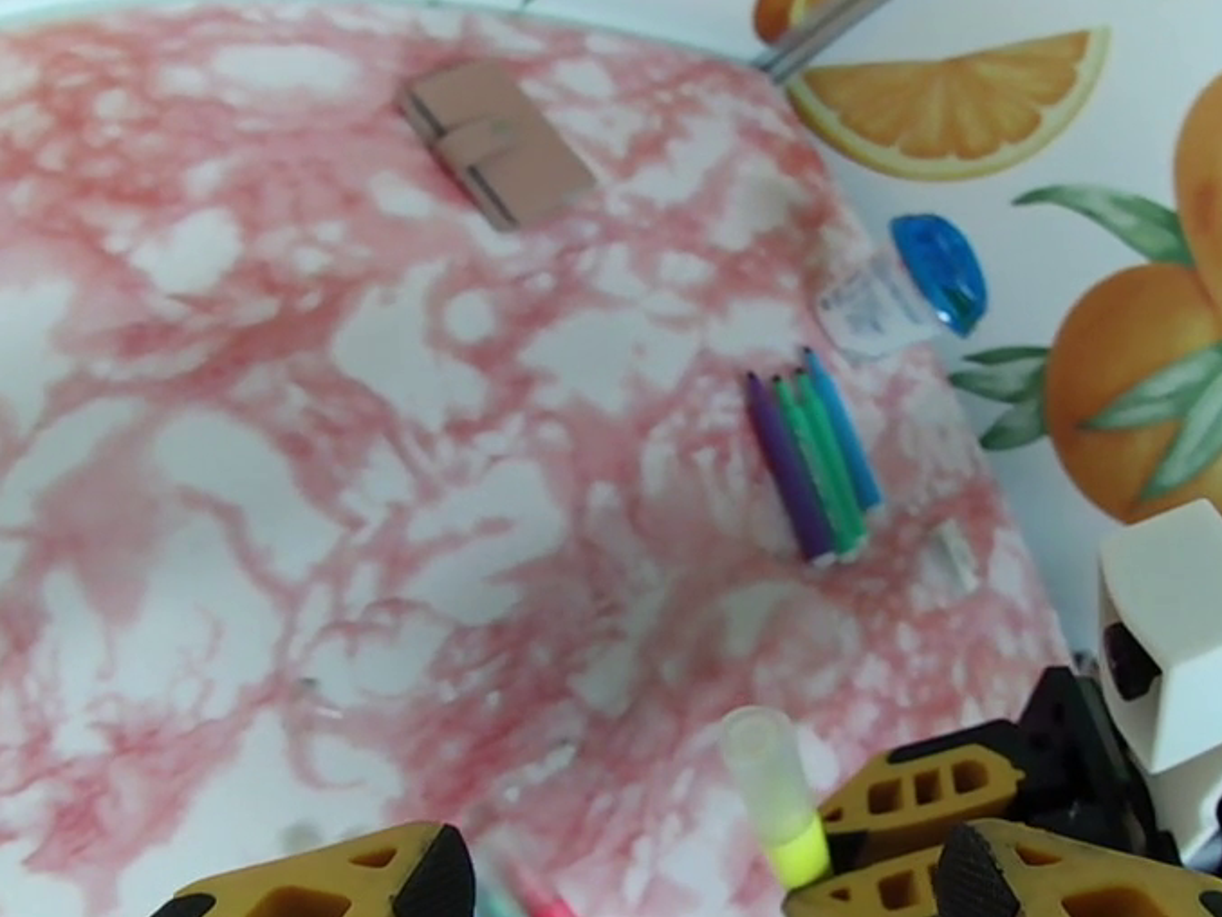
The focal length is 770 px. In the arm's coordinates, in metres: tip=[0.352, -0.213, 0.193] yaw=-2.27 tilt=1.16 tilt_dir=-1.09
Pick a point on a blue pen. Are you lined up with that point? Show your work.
Blue pen: at (865, 486)
Where the gripper would land if it went straight down: (341, 854)
Gap right in the image ≈ 0.289 m
Gap up in the image ≈ 0.251 m
Image right, in the arm's axes = (cos(yaw), sin(yaw)) = (cos(-2.27), sin(-2.27)) = (-0.644, -0.765)
Image up, in the arm's axes = (-sin(yaw), cos(yaw)) = (0.765, -0.644)
Move = gap right · image right + gap up · image up = 0.289 · (-0.644, -0.765) + 0.251 · (0.765, -0.644) = (0.006, -0.383) m
Target = tip + move = (0.352, -0.213) + (0.006, -0.383) = (0.358, -0.596) m
Distance to move = √(0.006² + (-0.383)²) = 0.383 m
Lined up (within 0.02 m)? 0.383 ≥ 0.02, so no
